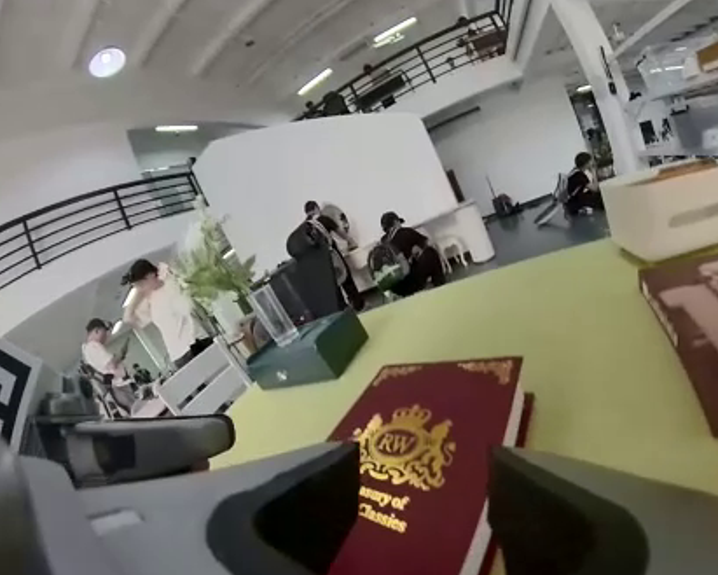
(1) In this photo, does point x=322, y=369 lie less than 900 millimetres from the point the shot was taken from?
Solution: yep
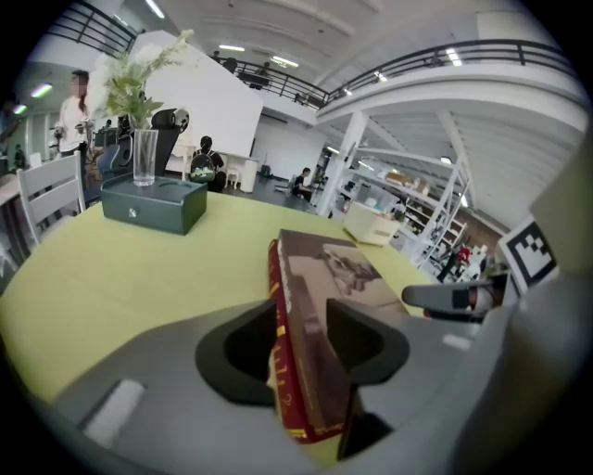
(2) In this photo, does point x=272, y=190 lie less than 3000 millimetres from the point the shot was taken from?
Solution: nope
